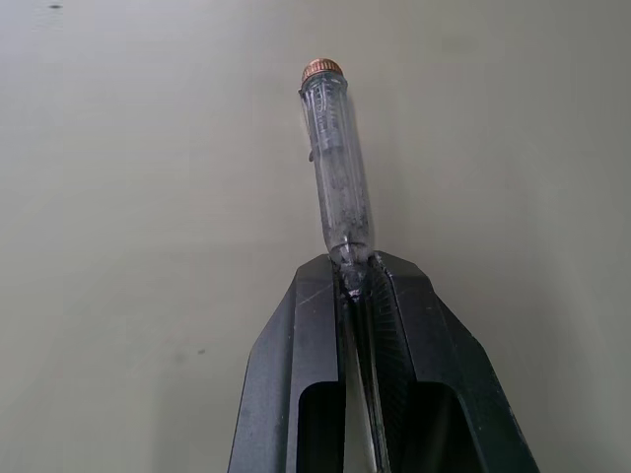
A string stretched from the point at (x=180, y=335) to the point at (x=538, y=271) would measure 0.093 m.
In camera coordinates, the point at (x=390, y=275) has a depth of 0.079 m.
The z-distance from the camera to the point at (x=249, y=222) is 0.103 m.
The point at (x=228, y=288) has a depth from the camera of 0.095 m.
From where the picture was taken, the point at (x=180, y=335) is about 0.090 m away.
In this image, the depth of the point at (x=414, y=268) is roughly 0.083 m.
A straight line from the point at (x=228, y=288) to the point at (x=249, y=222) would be 0.019 m long.
